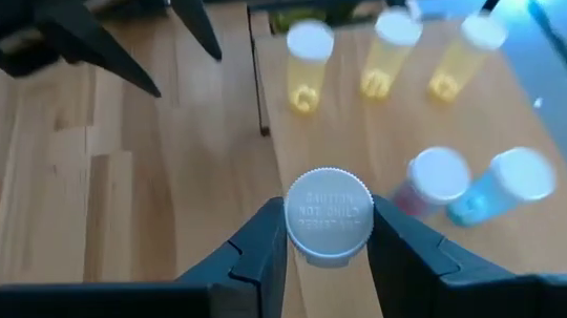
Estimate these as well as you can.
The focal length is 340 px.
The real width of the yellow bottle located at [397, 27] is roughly 0.02m.
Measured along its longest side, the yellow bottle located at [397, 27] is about 0.06m.
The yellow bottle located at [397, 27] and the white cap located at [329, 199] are 0.14m apart.
